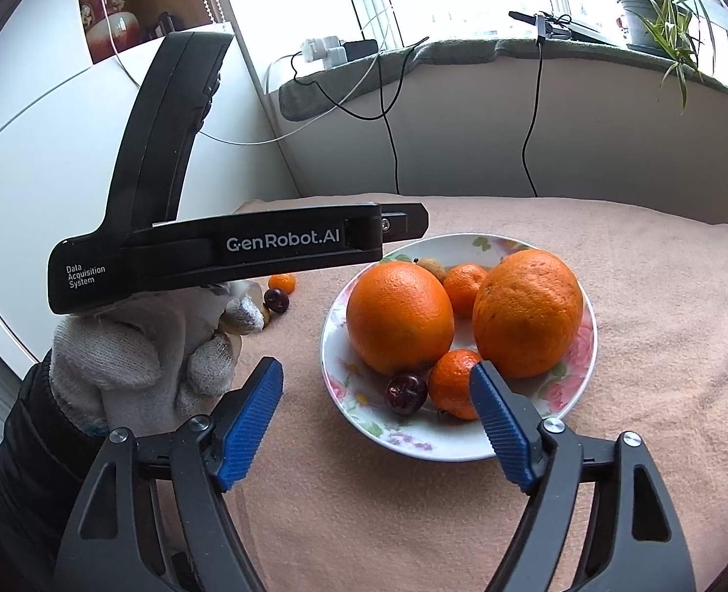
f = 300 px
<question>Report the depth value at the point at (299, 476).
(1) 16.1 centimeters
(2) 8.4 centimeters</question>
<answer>(1)</answer>
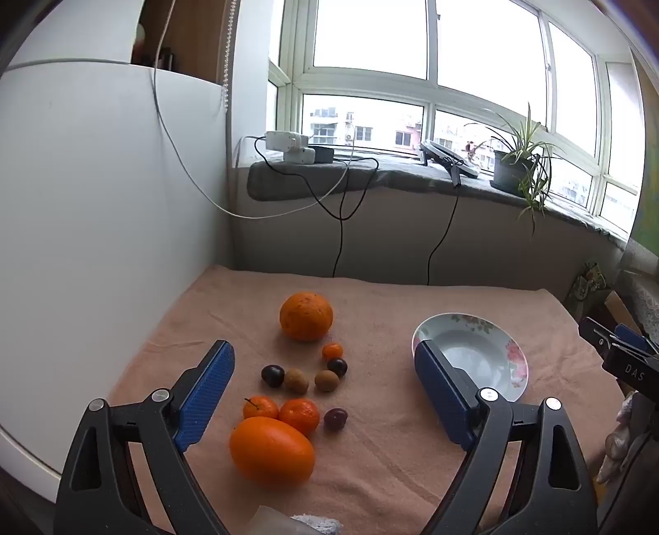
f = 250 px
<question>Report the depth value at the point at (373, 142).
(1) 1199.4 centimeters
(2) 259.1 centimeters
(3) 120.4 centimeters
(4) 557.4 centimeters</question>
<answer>(3)</answer>
